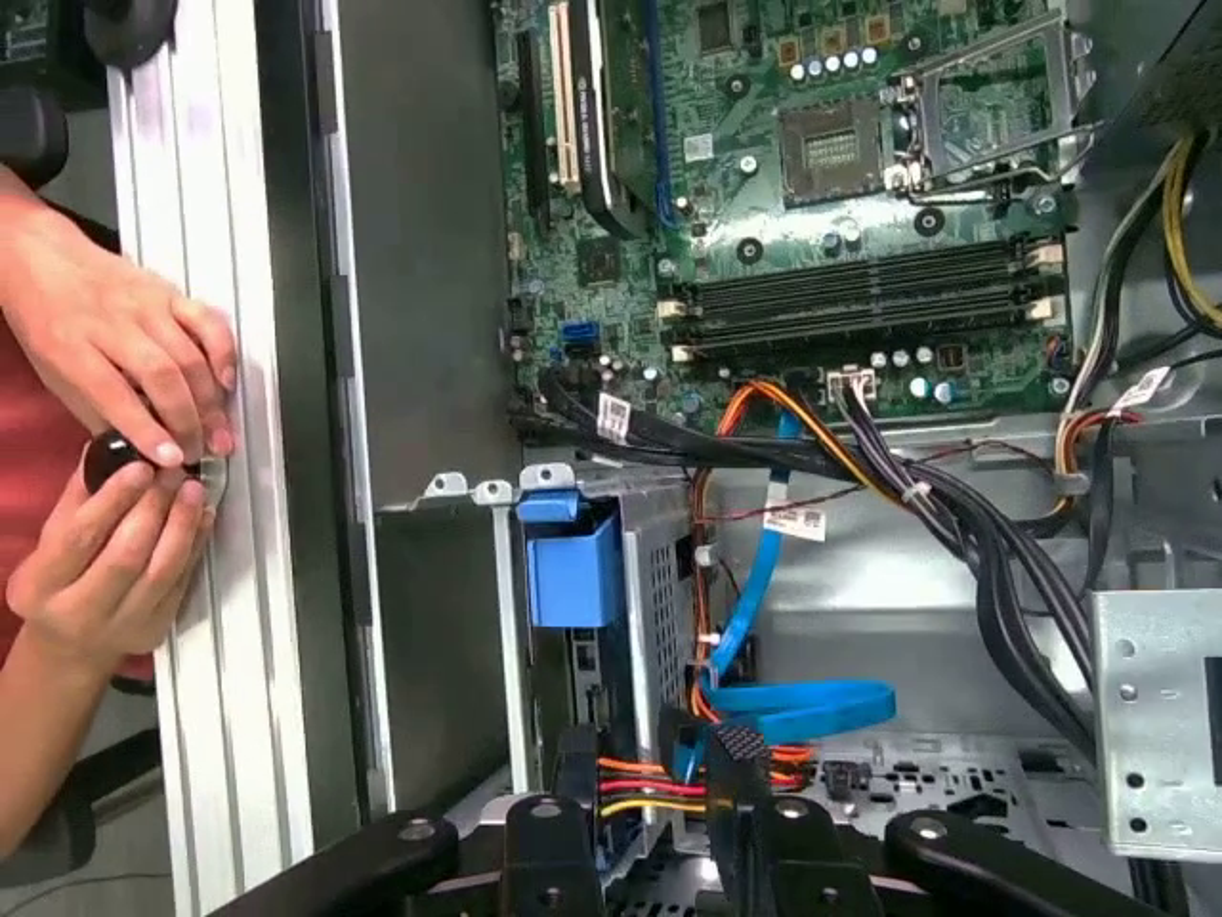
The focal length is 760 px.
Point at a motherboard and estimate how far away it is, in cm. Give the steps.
Pixel: (799, 191)
Edge pixels: (508, 214), (1074, 214)
Size in the image = 1074 - 508 = 566 px
Actual size: about 25.2 cm
Distance = focal length * actual size / size in the image = 760 * 25.2 / 566 = 33.8 cm
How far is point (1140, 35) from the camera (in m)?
0.229
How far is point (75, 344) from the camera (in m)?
0.423
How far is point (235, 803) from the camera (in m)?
0.480
